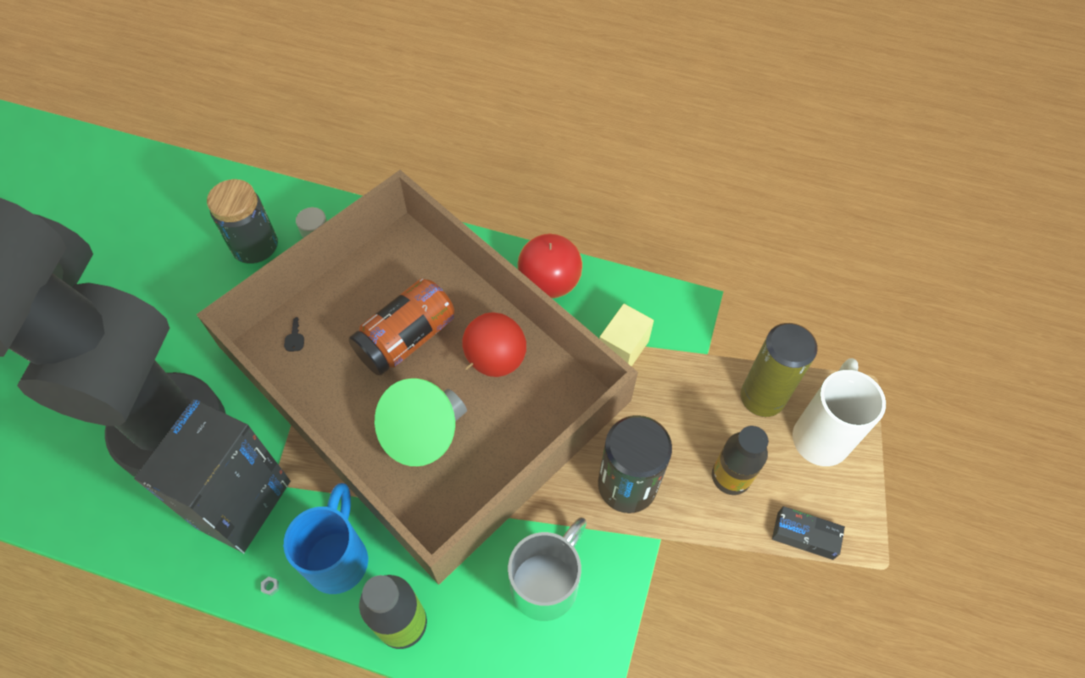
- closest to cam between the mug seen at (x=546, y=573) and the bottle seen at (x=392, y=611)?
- The bottle
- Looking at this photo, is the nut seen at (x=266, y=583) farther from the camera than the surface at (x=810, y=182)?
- Nope
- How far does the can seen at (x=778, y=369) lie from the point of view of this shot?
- 0.867 metres
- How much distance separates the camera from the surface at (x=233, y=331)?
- 1.000 metres
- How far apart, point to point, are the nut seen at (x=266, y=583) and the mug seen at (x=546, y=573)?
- 0.292 metres
